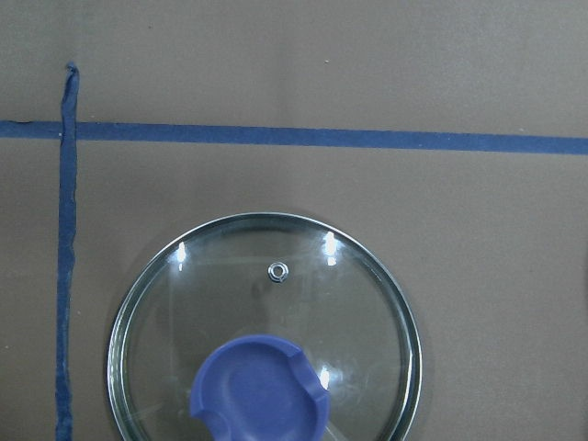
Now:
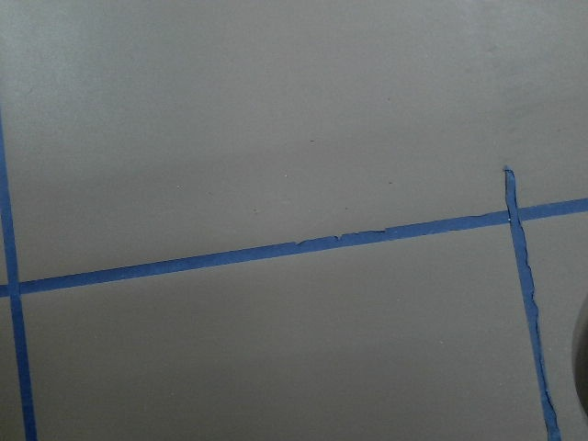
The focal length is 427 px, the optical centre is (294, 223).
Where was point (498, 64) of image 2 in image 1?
out of view
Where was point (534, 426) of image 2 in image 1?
[41, 408]
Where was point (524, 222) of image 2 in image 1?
[79, 142]
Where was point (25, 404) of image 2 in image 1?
out of view
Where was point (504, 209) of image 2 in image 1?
[57, 119]
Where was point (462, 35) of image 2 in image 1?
out of view
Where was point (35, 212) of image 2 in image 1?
out of view
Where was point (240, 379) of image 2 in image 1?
out of view
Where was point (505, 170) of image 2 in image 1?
[70, 67]
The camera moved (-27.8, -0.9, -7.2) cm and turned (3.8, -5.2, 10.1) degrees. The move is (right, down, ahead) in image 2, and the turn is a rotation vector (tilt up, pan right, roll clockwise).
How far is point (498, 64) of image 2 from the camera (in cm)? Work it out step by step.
Match in image 1: out of view, so can't triangulate
Estimated depth ≈ 33.2 cm
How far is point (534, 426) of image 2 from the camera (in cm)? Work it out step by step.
Match in image 1: (41, 408)
Lens distortion: small
Without the rotation = (41, 408) rotated by (-3.8, 5.2, -10.1) degrees = (121, 472)
Parallax in x = 121 − 534 = -413 px
Pixels from centre = 121 − 294 = -173 px
Depth = (focal length × move right − pixels from centre × move ahead) ÷ parallax = (427 × (-27.8) − (-173) × (-7.2)) ÷ (-413) = (-11870.6 − 1245.6) ÷ (-413) = -13116.2 ÷ (-413) = 31.8 cm
